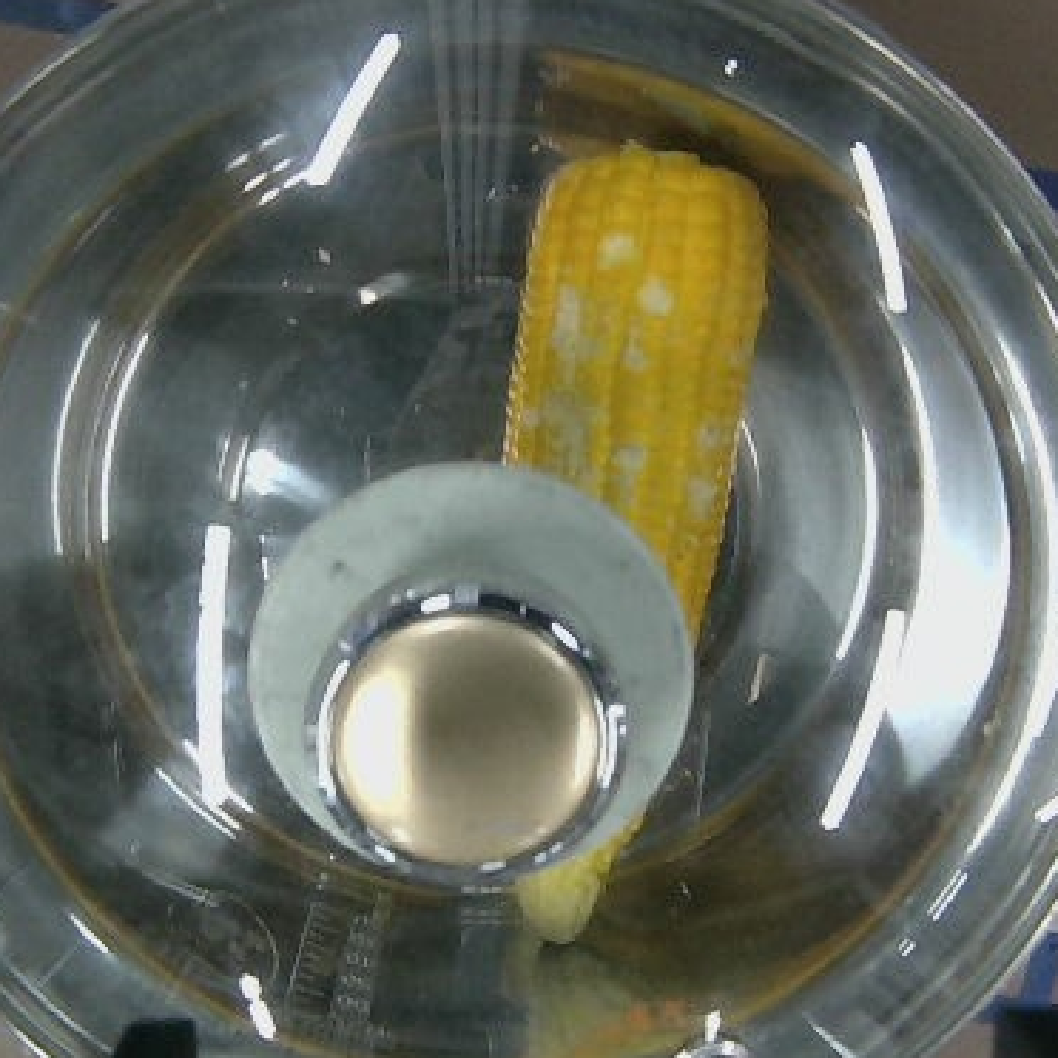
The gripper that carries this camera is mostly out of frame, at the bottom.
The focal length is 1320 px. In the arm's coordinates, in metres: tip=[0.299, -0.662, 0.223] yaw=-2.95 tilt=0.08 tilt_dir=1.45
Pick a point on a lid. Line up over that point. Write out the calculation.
Lid: at (203, 294)
Spot straight below the gripper: (552, 638)
Error right in the picture ≈ -0.079 m
Error up in the picture ≈ 0.097 m
Picture right, in the arm's axes = (cos(yaw), sin(yaw)) = (cos(-2.95), sin(-2.95)) = (-0.982, -0.190)
Picture up, in the arm's axes = (-sin(yaw), cos(yaw)) = (0.190, -0.982)
Move = error right × picture right + error up × picture up = -0.079 × (-0.982, -0.190) + 0.097 × (0.190, -0.982) = (0.096, -0.080) m
Target = tip + move = (0.299, -0.662) + (0.096, -0.080) = (0.395, -0.742) m
Distance to move = √(0.096² + (-0.080)²) = 0.125 m
Lined up to begin with (within 0.02 m)? 0.125 ≥ 0.02, so no
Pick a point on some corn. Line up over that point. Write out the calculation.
Corn: at (644, 294)
Spot straight below the gripper: (552, 638)
Error right in the picture ≈ 0.017 m
Error up in the picture ≈ 0.094 m
Picture right, in the arm's axes = (cos(yaw), sin(yaw)) = (cos(-2.95), sin(-2.95)) = (-0.982, -0.190)
Picture up, in the arm's axes = (-sin(yaw), cos(yaw)) = (0.190, -0.982)
Move = error right × picture right + error up × picture up = 0.017 × (-0.982, -0.190) + 0.094 × (0.190, -0.982) = (0.001, -0.096) m
Target = tip + move = (0.299, -0.662) + (0.001, -0.096) = (0.300, -0.758) m
Distance to move = √(0.001² + (-0.096)²) = 0.096 m
Lined up to begin with (within 0.02 m)? 0.096 ≥ 0.02, so no
